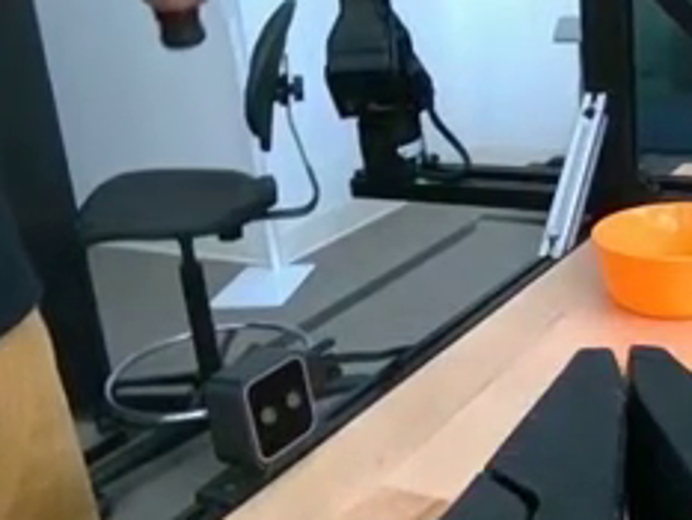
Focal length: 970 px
the surface at (491, 126) to the surface at (203, 295) straight line: 140 cm.
the surface at (610, 468) to the surface at (182, 355) straight line: 263 cm.
the surface at (411, 399) to the surface at (253, 462) straight line: 11 cm.
